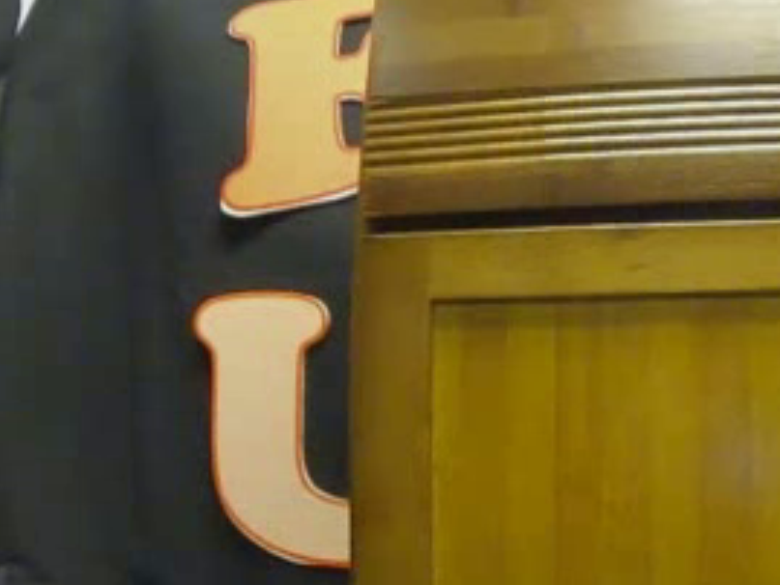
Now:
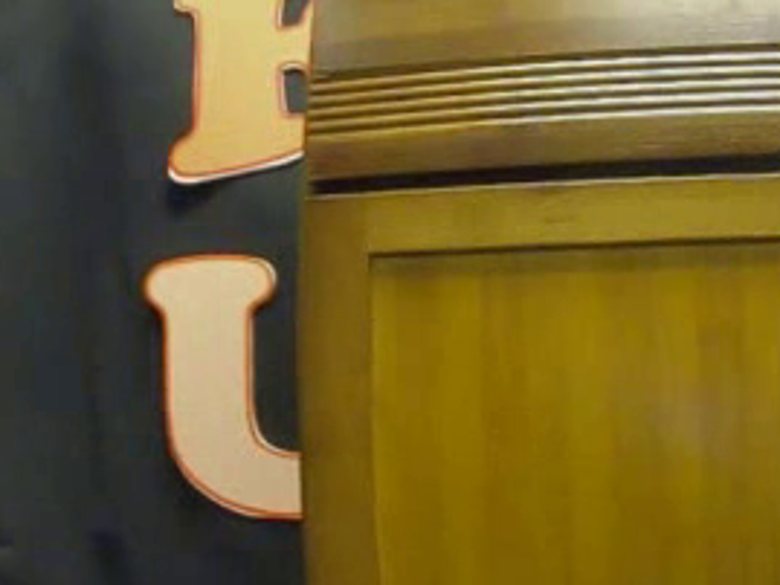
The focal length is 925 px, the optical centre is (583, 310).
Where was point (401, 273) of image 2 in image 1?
[466, 319]
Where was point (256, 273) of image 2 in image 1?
[309, 312]
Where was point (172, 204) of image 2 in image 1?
[224, 238]
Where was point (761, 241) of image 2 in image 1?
out of view
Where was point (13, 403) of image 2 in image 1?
[54, 436]
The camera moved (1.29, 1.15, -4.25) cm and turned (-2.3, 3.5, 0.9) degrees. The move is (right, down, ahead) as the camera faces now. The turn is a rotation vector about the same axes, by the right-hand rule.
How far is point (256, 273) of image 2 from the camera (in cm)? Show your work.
Match in image 1: (309, 312)
Lens distortion: too large to triangulate
Estimated depth ≈ 92.1 cm
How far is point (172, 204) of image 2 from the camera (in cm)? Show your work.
Match in image 1: (224, 238)
Lens distortion: too large to triangulate
Estimated depth ≈ 95.1 cm
